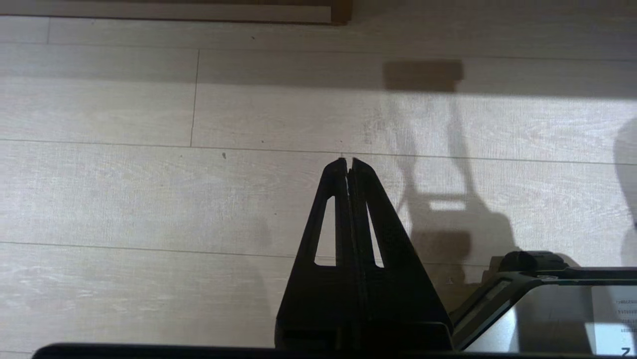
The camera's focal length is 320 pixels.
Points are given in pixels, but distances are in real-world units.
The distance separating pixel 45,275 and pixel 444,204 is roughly 75.9 cm.
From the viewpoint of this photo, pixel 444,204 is 59.7 cm away.
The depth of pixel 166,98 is 62.6 cm.
